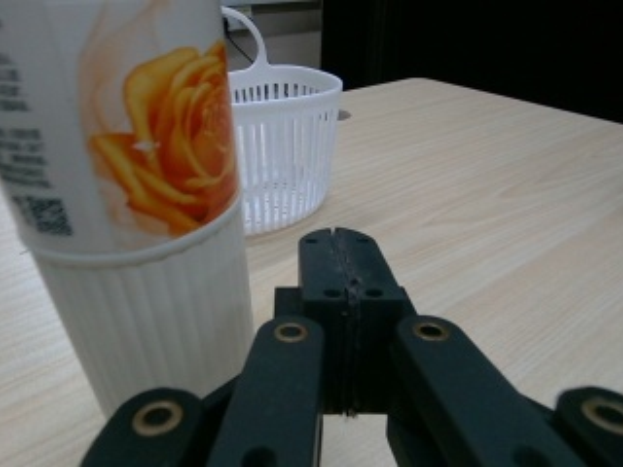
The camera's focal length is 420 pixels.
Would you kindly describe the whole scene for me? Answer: A dark gripper with closed fingers reaches over a light wood-grain table. To the left stands a white container decorated with an orange rose, with a ribbed white lower part. Behind it is a white slotted plastic basket with a handle, and the background beyond the table is mostly dark.
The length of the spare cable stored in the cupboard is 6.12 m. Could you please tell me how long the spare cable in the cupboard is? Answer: The spare cable in the cupboard is 6.12 m long.
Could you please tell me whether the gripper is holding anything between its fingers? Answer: No, it isn't.
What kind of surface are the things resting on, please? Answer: They are resting on a pale tabletop with a wood-grain pattern.
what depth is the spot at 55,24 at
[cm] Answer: 7.1
